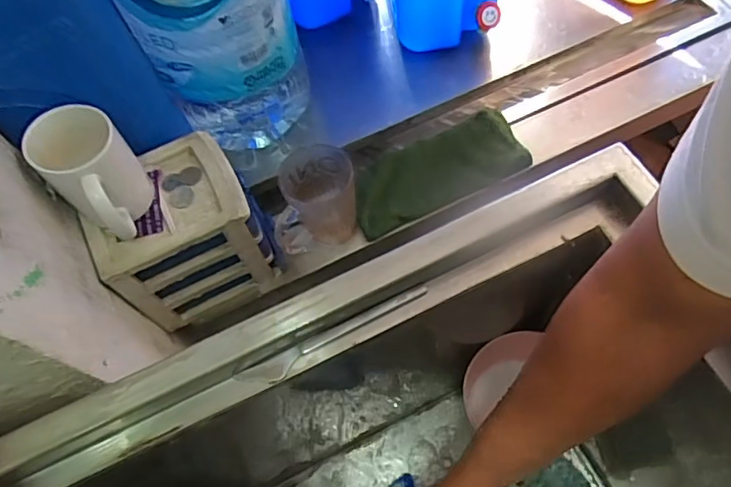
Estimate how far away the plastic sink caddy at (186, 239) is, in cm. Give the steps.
Edges: (142, 155), (222, 316)
Physical size ≈ 22.1 cm
Apparent size = √((222 - 142)² + (316 - 155)²) = 180 px
Focal length ≈ 510 px
Depth = focal length × physical size / apparent size = 510 × 22.1 / 180 = 62.6 cm
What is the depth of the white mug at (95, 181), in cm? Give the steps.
Edges: (28, 125), (137, 234)
Physical size ≈ 15.3 cm
Apparent size = √((137 - 28)² + (234 - 125)²) = 154 px
Depth = focal length × physical size / apparent size = 510 × 15.3 / 154 = 50.7 cm
